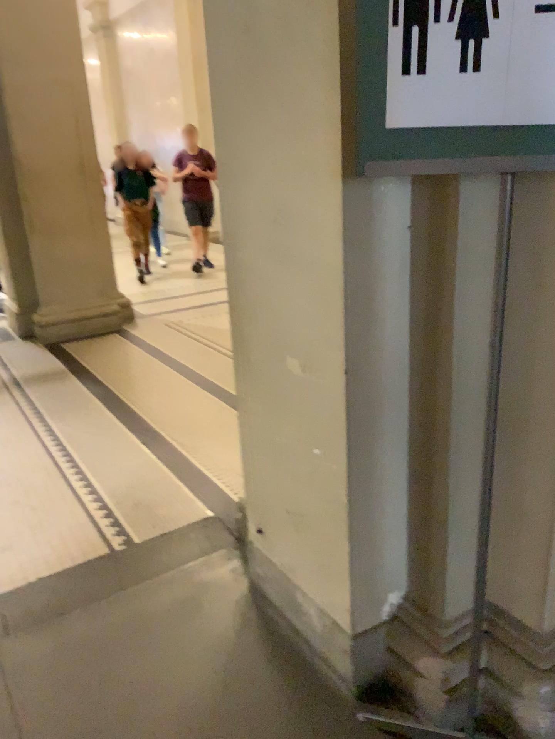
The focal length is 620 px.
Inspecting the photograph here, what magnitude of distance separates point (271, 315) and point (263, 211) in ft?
0.89

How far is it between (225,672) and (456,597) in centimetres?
75

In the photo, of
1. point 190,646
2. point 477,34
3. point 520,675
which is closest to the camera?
point 477,34

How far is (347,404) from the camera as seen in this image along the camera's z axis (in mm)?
1484

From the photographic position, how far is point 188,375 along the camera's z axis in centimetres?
433

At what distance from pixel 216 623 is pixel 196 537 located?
0.50 meters

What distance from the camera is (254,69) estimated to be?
1.46 meters

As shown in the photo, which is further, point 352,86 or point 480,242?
point 480,242

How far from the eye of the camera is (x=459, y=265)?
136 centimetres

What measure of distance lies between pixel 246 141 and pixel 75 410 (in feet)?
8.80

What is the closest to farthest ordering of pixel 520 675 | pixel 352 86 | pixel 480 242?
pixel 352 86
pixel 480 242
pixel 520 675

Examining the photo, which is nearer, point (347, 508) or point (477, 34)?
point (477, 34)

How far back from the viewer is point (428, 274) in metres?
1.39

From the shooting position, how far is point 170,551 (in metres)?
2.42

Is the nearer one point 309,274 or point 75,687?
point 309,274

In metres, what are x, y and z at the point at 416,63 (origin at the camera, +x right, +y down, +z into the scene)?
(0.22, -0.49, 1.00)

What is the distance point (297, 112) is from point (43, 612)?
183 centimetres

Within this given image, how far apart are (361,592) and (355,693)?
1.05 feet

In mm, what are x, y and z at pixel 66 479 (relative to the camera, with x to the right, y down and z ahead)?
(-1027, 542, 2996)

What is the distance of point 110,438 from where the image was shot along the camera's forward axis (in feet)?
11.1

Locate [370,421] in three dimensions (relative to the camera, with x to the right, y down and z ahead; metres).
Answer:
(0.23, 0.13, 1.53)

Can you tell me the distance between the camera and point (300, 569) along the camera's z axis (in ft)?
6.04

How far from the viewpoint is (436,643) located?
5.31 feet
